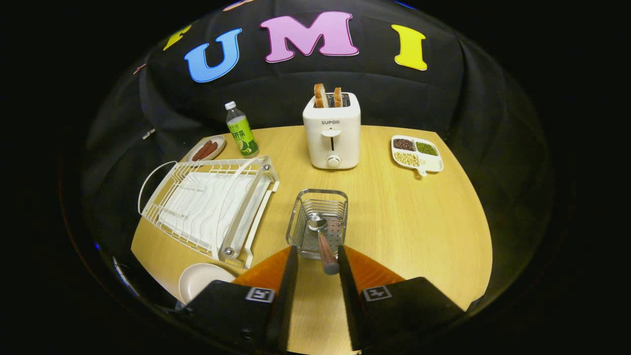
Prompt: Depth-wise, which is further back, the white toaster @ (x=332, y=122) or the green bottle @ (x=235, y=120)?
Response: The green bottle

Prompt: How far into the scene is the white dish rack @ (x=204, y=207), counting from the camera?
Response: 34.0 centimetres

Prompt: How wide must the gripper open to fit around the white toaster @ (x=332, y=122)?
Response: 11.6 centimetres

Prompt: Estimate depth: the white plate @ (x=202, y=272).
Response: 22.0 centimetres

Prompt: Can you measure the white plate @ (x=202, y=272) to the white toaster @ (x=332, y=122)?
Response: 45.4 centimetres

